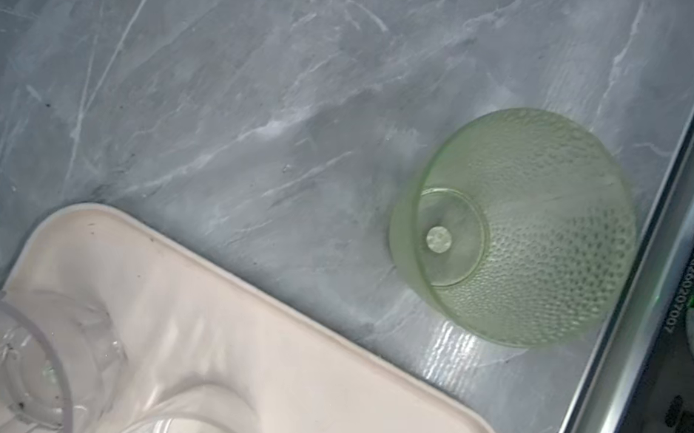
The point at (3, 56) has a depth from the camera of 25 cm.
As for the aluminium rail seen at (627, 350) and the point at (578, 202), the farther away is the aluminium rail seen at (627, 350).
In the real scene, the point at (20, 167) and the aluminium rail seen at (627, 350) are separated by 34 cm, point to point.
